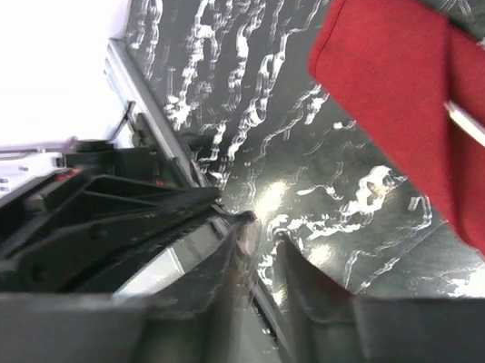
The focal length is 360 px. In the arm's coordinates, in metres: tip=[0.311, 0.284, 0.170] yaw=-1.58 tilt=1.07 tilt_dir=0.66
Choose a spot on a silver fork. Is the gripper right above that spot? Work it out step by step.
Silver fork: pixel (464, 121)
Where the gripper would land: (427, 196)
Gap right in the picture: about 0.033 m
Gap up in the picture: about 0.049 m
Picture right, in the arm's axes = (cos(yaw), sin(yaw)) = (cos(-1.58), sin(-1.58)) = (-0.009, -1.000)
Picture up, in the arm's axes = (-sin(yaw), cos(yaw)) = (1.000, -0.009)
Move = gap right * picture right + gap up * picture up = 0.033 * (-0.009, -1.000) + 0.049 * (1.000, -0.009) = (0.049, -0.033) m
New position = tip + move = (0.311, 0.284) + (0.049, -0.033) = (0.360, 0.251) m
Length of the move = sqrt(0.049^2 + (-0.033)^2) = 0.059 m
Lined up (within 0.02 m)? 0.059 >= 0.02, so no
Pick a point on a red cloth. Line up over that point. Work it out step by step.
Red cloth: pixel (390, 59)
Where the gripper would land: (427, 196)
Gap right in the picture: about -0.013 m
Gap up in the picture: about 0.092 m
Picture right, in the arm's axes = (cos(yaw), sin(yaw)) = (cos(-1.58), sin(-1.58)) = (-0.009, -1.000)
Picture up, in the arm's axes = (-sin(yaw), cos(yaw)) = (1.000, -0.009)
Move = gap right * picture right + gap up * picture up = -0.013 * (-0.009, -1.000) + 0.092 * (1.000, -0.009) = (0.092, 0.012) m
New position = tip + move = (0.311, 0.284) + (0.092, 0.012) = (0.403, 0.296) m
Length of the move = sqrt(0.092^2 + 0.012^2) = 0.093 m
Lined up to begin with (within 0.02 m)? 0.093 >= 0.02, so no
